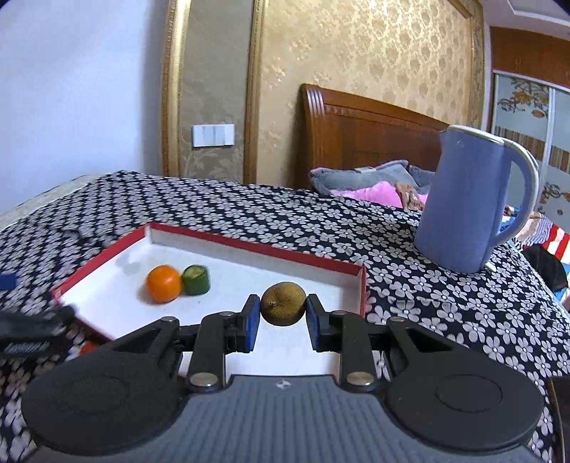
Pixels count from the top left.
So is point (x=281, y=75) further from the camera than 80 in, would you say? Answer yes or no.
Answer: no
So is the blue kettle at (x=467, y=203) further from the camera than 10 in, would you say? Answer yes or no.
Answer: yes
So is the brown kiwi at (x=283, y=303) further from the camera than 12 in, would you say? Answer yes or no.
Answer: no
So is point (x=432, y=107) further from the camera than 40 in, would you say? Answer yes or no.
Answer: yes
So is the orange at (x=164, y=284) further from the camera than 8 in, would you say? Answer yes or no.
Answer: yes
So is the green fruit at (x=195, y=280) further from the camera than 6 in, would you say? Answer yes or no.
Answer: yes
